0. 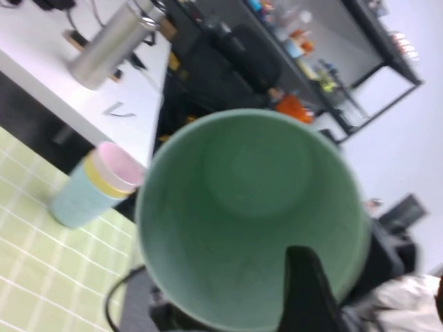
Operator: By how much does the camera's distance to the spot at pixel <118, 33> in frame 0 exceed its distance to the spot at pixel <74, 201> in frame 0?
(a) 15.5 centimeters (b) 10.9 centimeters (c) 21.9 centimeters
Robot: a
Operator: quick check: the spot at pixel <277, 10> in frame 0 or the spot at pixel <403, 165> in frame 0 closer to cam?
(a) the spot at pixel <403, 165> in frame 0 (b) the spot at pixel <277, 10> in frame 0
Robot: b
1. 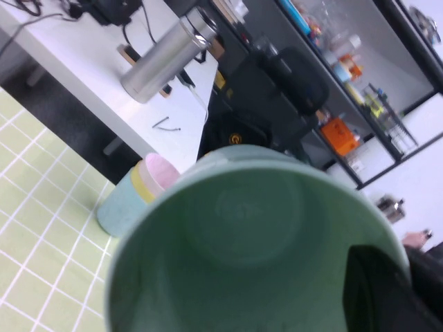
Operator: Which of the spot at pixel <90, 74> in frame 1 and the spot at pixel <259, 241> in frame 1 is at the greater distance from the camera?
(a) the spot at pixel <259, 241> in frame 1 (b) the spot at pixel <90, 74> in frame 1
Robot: b
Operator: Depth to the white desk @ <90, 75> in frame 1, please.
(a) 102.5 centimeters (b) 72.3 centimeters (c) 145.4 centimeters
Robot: b
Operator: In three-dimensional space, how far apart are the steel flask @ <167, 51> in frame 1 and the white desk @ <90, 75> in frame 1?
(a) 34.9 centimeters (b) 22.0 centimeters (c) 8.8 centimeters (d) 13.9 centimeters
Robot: d
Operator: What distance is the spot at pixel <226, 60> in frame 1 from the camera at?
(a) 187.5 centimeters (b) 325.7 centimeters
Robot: a
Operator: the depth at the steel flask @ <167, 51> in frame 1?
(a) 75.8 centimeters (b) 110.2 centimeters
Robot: a
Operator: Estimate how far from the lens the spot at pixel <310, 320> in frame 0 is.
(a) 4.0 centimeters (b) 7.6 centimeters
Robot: b
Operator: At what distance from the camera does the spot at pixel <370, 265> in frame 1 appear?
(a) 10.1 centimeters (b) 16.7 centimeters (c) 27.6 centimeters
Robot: a
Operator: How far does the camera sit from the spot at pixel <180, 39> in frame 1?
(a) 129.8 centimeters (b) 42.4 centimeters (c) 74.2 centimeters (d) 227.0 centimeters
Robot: c
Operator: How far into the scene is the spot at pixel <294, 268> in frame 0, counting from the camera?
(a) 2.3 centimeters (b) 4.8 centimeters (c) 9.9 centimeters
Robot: c
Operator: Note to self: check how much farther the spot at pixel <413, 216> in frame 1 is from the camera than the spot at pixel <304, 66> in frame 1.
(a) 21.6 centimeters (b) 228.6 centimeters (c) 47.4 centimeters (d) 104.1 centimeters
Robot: d
